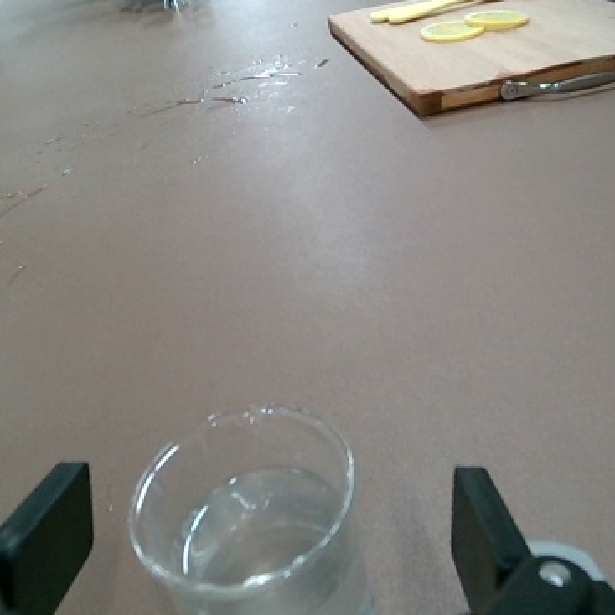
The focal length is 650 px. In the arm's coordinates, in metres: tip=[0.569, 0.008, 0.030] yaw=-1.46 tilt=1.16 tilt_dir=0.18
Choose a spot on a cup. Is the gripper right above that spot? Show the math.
Cup: pixel (243, 503)
Where the gripper would land: (301, 560)
Gap right in the picture ≈ -0.018 m
Gap up in the picture ≈ 0.020 m
Picture right, in the arm's axes = (cos(yaw), sin(yaw)) = (cos(-1.46), sin(-1.46)) = (0.111, -0.994)
Picture up, in the arm's axes = (-sin(yaw), cos(yaw)) = (0.994, 0.111)
Move = gap right × picture right + gap up × picture up = -0.018 × (0.111, -0.994) + 0.020 × (0.994, 0.111) = (0.018, 0.020) m
Target = tip + move = (0.569, 0.008) + (0.018, 0.020) = (0.587, 0.028) m
Length of the move = √(0.018² + 0.020²) = 0.027 m
Lined up (within 0.02 m)? 0.027 ≥ 0.02, so no
